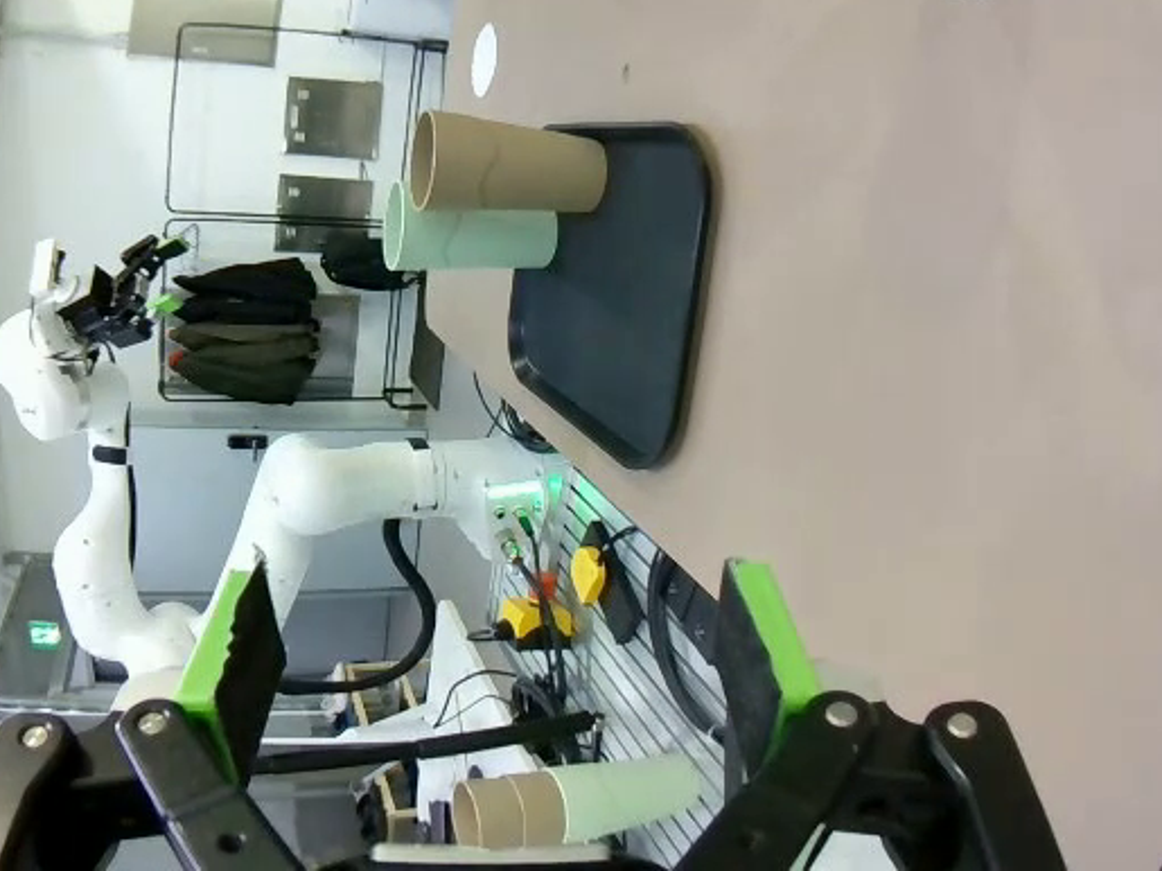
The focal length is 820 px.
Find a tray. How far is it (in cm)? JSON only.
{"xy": [617, 298], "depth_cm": 67.4}
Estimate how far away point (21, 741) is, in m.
0.088
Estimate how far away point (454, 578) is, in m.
4.091
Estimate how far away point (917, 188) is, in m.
0.365
